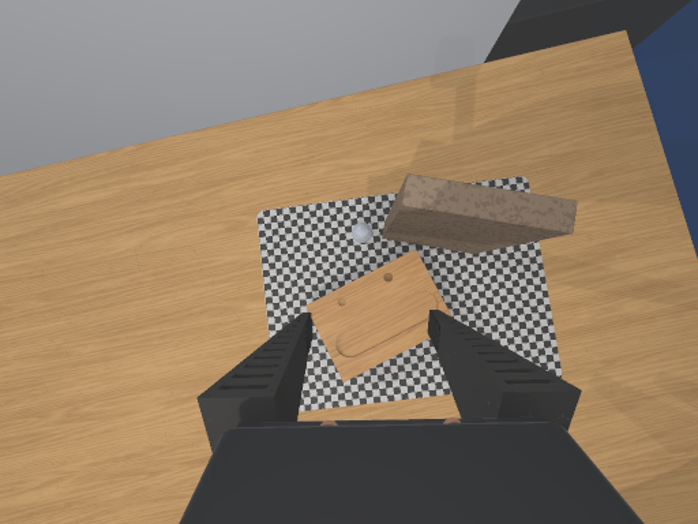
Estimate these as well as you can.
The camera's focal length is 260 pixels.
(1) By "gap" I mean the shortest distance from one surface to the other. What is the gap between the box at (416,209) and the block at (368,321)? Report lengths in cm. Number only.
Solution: 1
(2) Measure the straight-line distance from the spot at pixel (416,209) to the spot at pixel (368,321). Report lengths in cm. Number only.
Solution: 16
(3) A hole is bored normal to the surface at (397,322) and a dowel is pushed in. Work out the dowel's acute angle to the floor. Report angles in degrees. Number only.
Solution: 90
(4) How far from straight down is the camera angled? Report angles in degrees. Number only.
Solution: 4
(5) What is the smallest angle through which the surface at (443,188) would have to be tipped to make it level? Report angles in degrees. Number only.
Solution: 0
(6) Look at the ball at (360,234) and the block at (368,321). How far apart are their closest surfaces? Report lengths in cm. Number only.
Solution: 4
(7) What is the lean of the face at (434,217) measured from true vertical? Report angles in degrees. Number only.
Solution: 0
